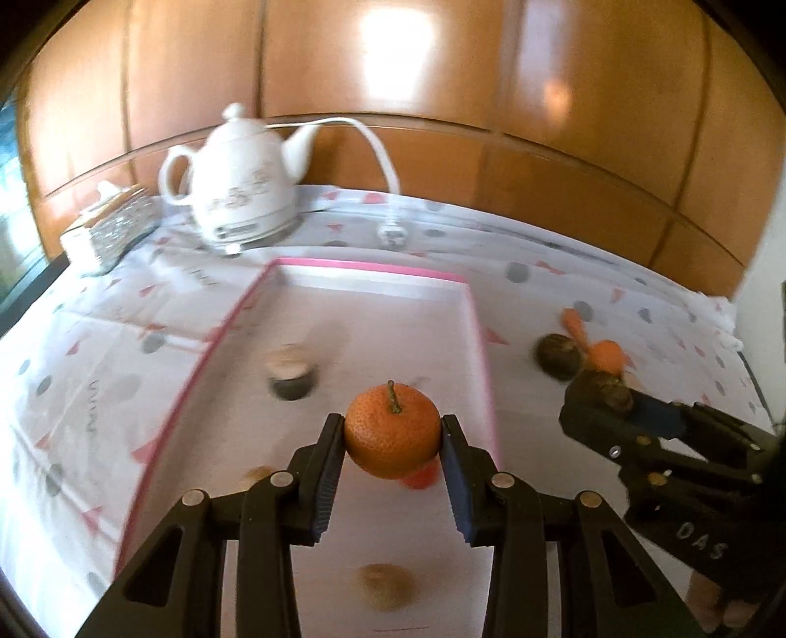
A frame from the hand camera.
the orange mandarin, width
3.6 centimetres
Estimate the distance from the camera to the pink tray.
20.2 centimetres
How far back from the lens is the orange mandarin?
10.3 centimetres
